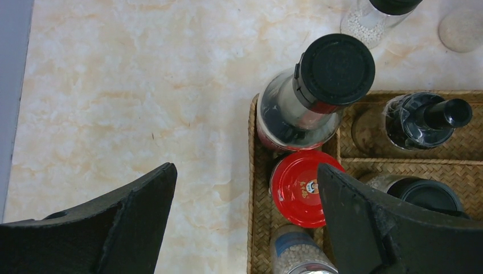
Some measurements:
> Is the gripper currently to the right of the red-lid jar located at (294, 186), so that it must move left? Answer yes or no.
No
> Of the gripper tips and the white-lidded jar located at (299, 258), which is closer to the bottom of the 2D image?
The white-lidded jar located at (299, 258)
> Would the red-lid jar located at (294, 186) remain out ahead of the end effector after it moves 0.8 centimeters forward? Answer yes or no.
Yes
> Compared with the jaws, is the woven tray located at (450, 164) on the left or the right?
Right
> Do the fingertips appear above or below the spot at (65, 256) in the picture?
Above
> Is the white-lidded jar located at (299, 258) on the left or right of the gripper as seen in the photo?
Right
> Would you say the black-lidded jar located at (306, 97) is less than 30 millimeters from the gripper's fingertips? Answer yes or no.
No
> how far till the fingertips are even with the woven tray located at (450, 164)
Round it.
Around 0.09 meters
